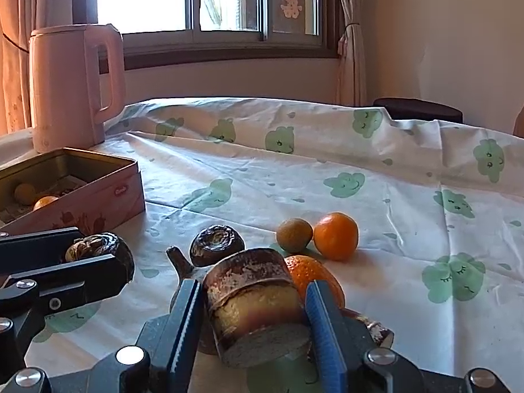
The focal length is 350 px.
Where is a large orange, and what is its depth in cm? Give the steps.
Location: (338, 231)
Edge pixels: (336, 212), (336, 259)
Size in pixels = 259 - 212 = 47 px
Real size: about 3.4 cm
Distance = focal length * real size / size in pixels = 350 * 3.4 / 47 = 25.3 cm
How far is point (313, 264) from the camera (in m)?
0.179
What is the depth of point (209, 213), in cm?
31.7
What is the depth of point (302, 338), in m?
0.107
